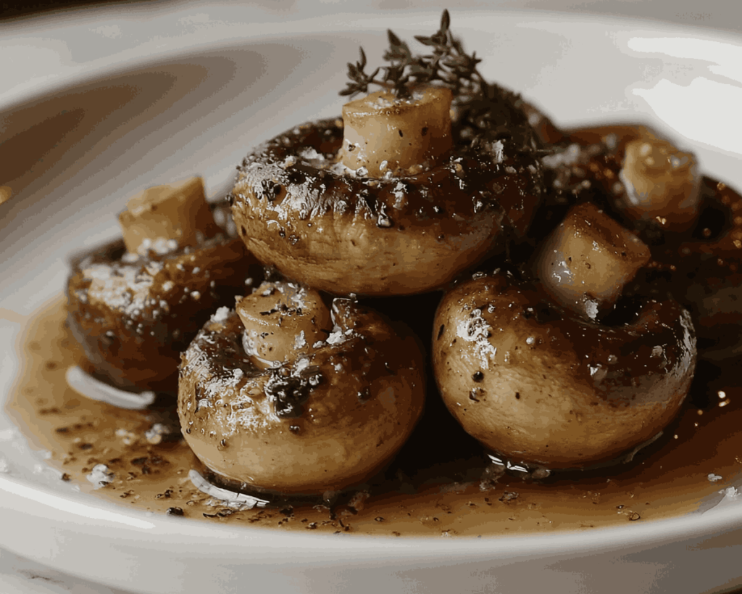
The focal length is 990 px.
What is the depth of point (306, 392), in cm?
14.1
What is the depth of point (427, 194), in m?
0.145
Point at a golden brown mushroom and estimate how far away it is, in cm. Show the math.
Location: (298, 393)
Endpoints: (180, 395), (423, 388)
Size in pixels = √((423 − 180)² + (395 − 388)²) = 243 px
True size ≈ 3.6 cm
Distance from the camera = focal length × true size / size in pixels = 990 × 3.6 / 243 = 14.7 cm
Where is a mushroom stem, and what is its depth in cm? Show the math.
Location: (589, 260)
Endpoints: (556, 301), (617, 223)
Size in pixels = √((617 − 556)² + (301 − 223)²) = 99 px
True size ≈ 1.5 cm
Distance from the camera = focal length × true size / size in pixels = 990 × 1.5 / 99 = 15.0 cm
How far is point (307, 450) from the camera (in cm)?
14.2
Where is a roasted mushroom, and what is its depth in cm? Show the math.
Location: (395, 180)
Endpoints: (246, 242), (528, 124)
Size in pixels = √((528 − 246)² + (242 − 124)²) = 306 px
True size ≈ 4.7 cm
Distance from the camera = focal length × true size / size in pixels = 990 × 4.7 / 306 = 15.2 cm
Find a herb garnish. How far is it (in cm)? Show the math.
Location: (456, 74)
Endpoints: (362, 48), (537, 141)
Size in pixels = √((537 − 362)² + (141 − 48)²) = 198 px
True size ≈ 3.3 cm
Distance from the camera = focal length × true size / size in pixels = 990 × 3.3 / 198 = 16.5 cm
